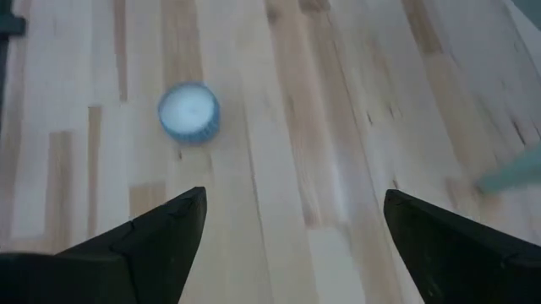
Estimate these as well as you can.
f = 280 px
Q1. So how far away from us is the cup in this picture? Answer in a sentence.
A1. The range from the camera to the cup is 281 mm.

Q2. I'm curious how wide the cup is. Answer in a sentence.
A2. The span of the cup from edge to edge is 62 mm.

